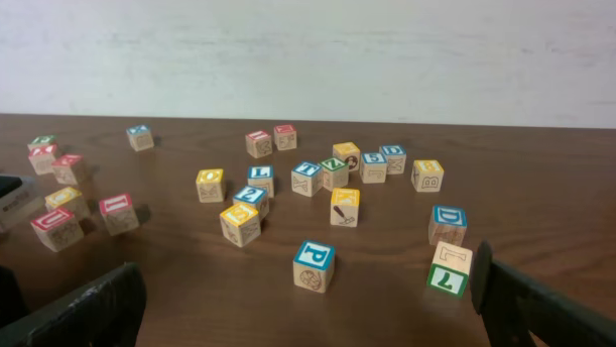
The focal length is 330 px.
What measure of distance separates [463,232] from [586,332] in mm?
280

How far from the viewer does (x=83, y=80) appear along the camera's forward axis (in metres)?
0.621

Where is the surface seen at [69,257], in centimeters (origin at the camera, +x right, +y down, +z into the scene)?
(-24.2, 8.5, 32.7)

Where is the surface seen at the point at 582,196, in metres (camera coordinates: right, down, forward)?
(0.348, 0.029, 0.412)

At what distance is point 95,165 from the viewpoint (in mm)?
487

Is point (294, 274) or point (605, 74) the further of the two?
point (605, 74)

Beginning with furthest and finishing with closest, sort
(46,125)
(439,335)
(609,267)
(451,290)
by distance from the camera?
1. (46,125)
2. (609,267)
3. (451,290)
4. (439,335)

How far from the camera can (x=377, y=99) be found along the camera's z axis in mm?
593

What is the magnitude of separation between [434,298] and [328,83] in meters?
0.410

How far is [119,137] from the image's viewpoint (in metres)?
0.570

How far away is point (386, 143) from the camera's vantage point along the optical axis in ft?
1.761

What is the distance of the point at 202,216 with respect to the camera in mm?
381

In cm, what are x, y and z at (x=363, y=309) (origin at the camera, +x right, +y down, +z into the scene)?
(4.7, 11.5, 27.6)

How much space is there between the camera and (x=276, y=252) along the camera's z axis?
33.1cm

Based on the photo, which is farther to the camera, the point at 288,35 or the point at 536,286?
the point at 288,35

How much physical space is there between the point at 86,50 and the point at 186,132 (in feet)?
0.792

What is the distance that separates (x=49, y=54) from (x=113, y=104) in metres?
0.134

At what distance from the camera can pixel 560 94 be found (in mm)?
563

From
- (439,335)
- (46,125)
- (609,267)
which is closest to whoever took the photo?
(439,335)

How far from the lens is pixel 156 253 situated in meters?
0.331

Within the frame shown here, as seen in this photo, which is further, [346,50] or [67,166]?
[346,50]

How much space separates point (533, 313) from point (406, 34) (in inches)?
21.18

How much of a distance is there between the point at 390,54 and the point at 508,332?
532mm
